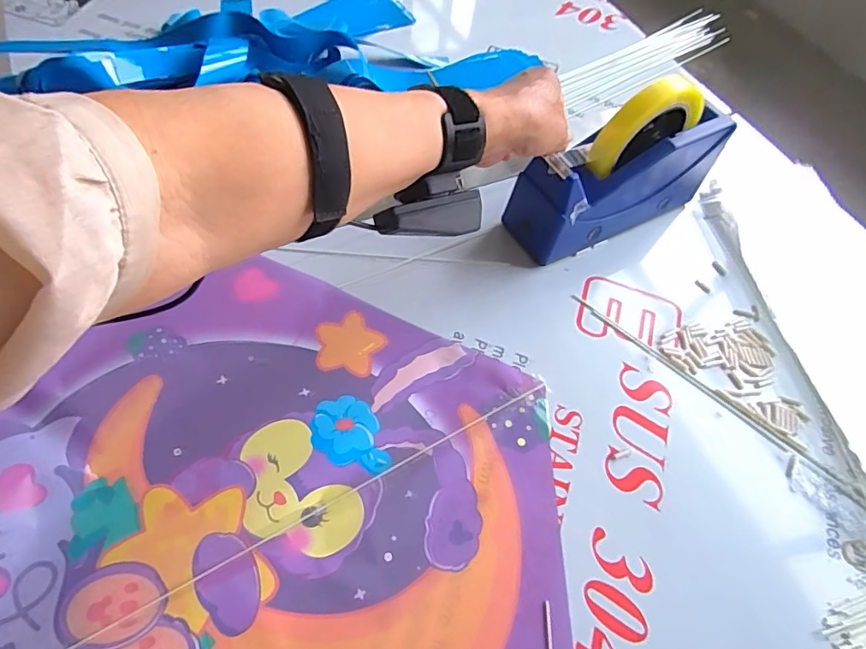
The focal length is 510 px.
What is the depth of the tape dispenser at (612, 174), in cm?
47.3
